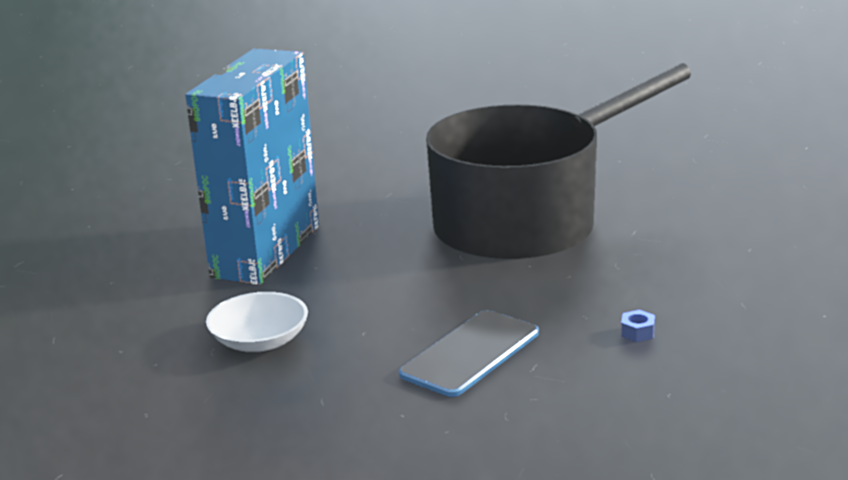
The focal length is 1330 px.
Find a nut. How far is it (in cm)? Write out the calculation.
Location: (637, 326)
Endpoints: (621, 326), (653, 326)
Size in the image = 653 − 621 = 32 px
Actual size ≈ 3.2 cm
Distance = focal length × actual size / size in the image = 1330 × 3.2 / 32 = 133.0 cm
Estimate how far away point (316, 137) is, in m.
1.90
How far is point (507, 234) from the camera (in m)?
1.51
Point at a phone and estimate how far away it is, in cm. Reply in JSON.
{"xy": [468, 353], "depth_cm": 132.3}
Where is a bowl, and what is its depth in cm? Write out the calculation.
Location: (257, 321)
Endpoints: (207, 322), (304, 322)
Size in the image = 304 − 207 = 97 px
Actual size ≈ 10.0 cm
Distance = focal length × actual size / size in the image = 1330 × 10.0 / 97 = 137.1 cm
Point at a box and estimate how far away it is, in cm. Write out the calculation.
Location: (253, 163)
Endpoints: (242, 56), (263, 280)
Size in the image = √((263 − 242)² + (280 − 56)²) = 225 px
Actual size ≈ 25.5 cm
Distance = focal length × actual size / size in the image = 1330 × 25.5 / 225 = 150.7 cm
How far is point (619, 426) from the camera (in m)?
1.21
